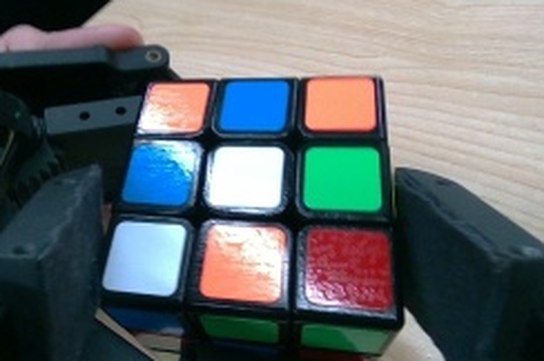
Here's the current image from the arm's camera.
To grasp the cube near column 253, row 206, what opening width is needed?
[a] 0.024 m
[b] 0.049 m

[b]

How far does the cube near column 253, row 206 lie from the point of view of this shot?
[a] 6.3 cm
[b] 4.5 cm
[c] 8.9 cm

[c]

